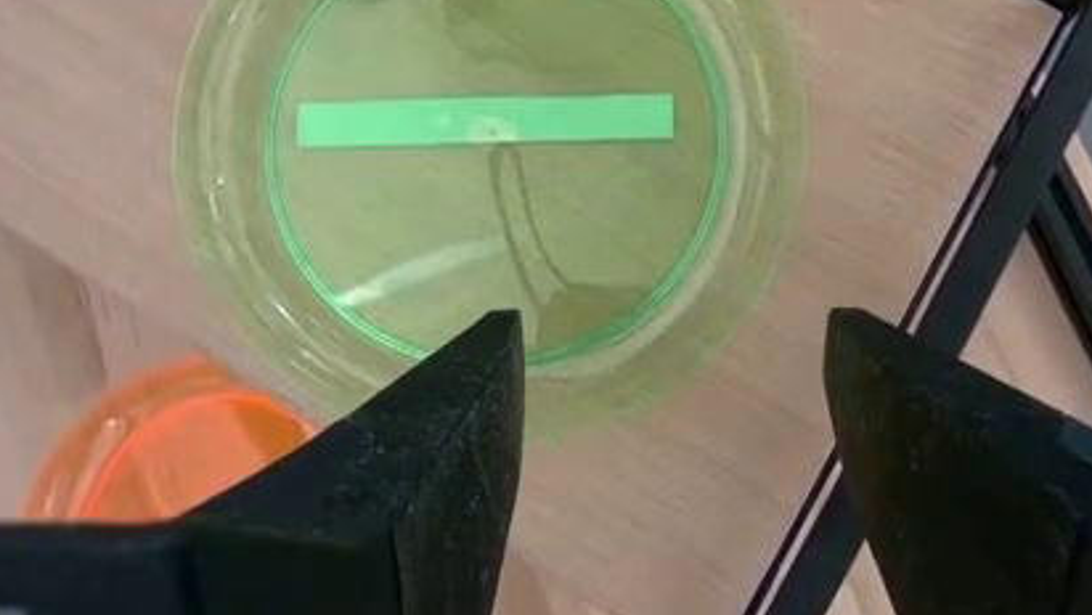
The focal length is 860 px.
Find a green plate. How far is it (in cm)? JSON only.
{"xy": [489, 131], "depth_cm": 23.5}
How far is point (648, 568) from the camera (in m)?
0.21
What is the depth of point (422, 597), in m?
0.06
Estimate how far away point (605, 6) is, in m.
0.24
